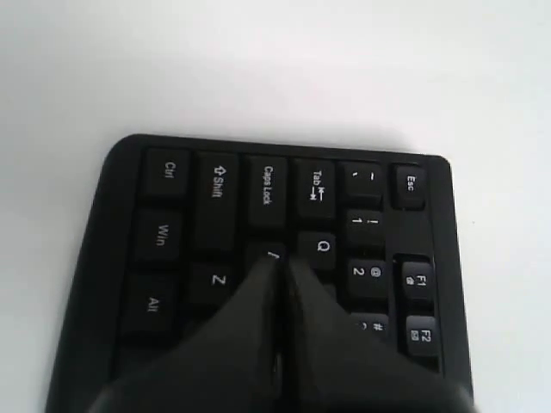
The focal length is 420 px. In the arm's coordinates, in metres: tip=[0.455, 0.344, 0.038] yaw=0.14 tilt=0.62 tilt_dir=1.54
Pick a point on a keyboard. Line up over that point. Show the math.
Keyboard: at (188, 210)
Going straight down, the gripper lands at: (260, 306)
Error right in the image ≈ -0.031 m
Error up in the image ≈ 0.034 m
Image right, in the arm's axes = (cos(yaw), sin(yaw)) = (cos(0.14), sin(0.14)) = (0.990, 0.140)
Image up, in the arm's axes = (-sin(yaw), cos(yaw)) = (-0.140, 0.990)
Move = error right * image right + error up * image up = -0.031 * (0.990, 0.140) + 0.034 * (-0.140, 0.990) = (-0.035, 0.029) m
Goal = tip + move = (0.455, 0.344) + (-0.035, 0.029) = (0.420, 0.373) m
Distance to move = sqrt((-0.035)^2 + 0.029^2) = 0.045 m
Lined up already (within 0.02 m)? 0.045 >= 0.02, so no
